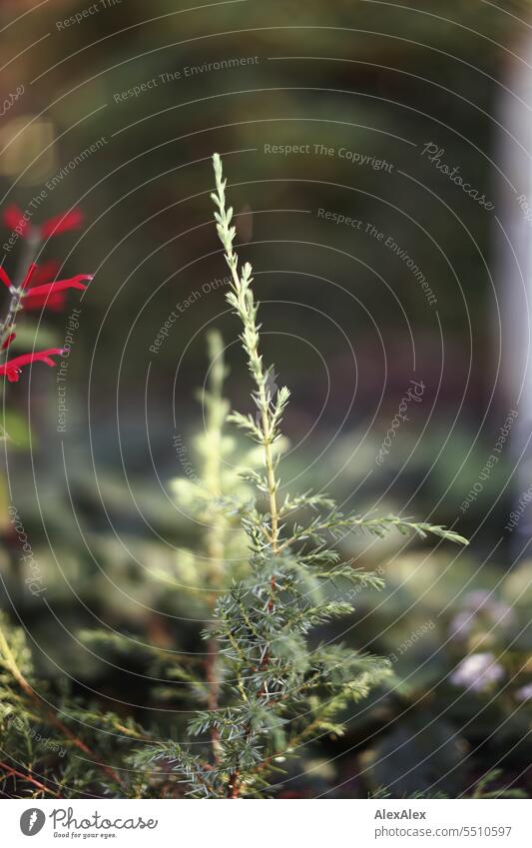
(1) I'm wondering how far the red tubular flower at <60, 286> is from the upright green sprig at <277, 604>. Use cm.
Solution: 18.5
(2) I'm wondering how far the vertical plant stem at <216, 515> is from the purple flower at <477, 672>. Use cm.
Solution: 16.4
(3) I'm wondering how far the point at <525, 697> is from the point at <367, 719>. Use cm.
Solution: 8.4
